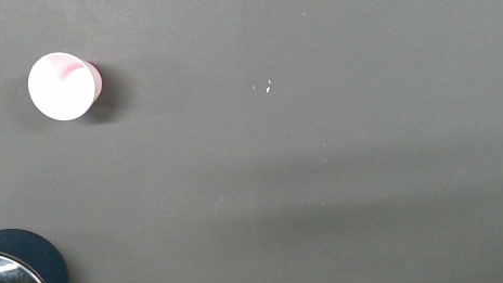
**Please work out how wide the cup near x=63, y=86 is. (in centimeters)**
My estimate is 8.1 centimeters.

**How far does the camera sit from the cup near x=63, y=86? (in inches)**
Somewhere near 19.6 inches.

